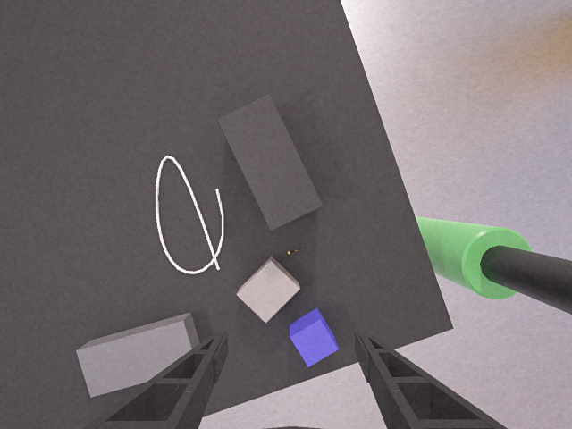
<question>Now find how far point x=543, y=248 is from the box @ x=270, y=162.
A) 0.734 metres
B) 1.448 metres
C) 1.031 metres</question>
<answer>B</answer>
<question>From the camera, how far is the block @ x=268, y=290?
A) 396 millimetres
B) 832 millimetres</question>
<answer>A</answer>
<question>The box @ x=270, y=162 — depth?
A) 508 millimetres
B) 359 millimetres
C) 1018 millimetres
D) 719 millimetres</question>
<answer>B</answer>
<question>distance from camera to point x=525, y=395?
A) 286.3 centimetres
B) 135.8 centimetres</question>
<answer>B</answer>
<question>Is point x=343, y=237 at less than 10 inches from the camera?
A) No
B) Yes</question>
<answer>A</answer>
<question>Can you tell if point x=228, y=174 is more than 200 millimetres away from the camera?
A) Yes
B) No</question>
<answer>A</answer>
